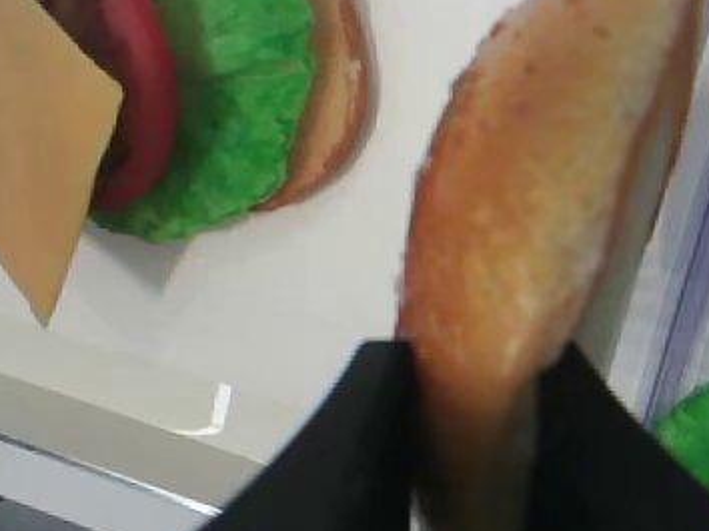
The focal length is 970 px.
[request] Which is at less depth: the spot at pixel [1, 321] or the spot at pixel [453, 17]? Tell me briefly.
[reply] The spot at pixel [453, 17], it seems.
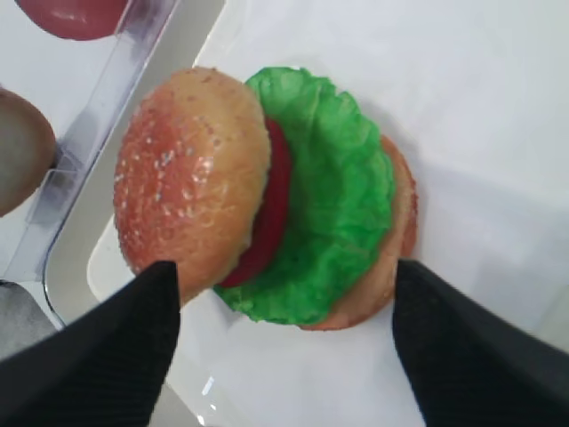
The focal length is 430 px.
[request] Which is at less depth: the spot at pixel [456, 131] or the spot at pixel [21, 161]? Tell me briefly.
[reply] The spot at pixel [456, 131], it seems.
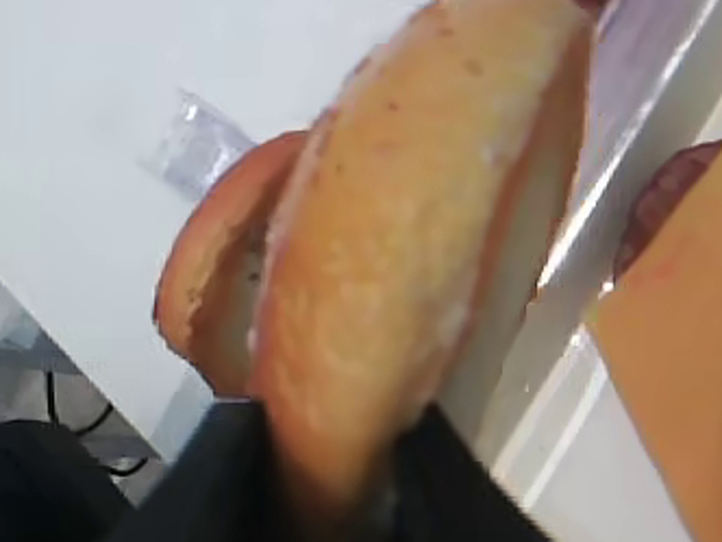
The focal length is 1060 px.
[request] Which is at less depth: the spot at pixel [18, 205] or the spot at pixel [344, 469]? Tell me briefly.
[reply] The spot at pixel [344, 469], it seems.
